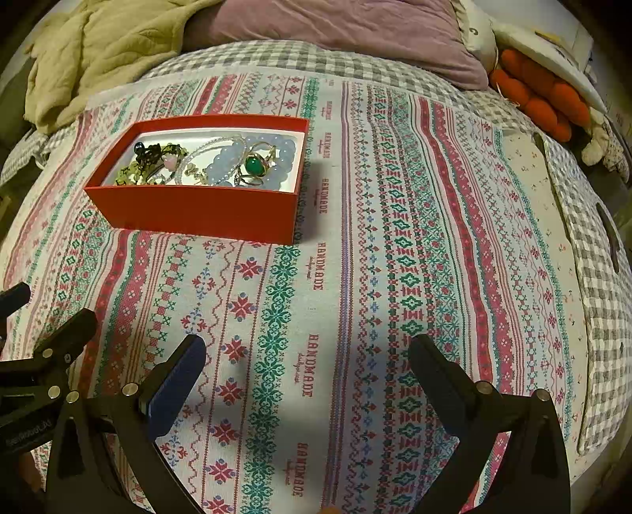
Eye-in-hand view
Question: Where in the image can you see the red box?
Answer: 197,209

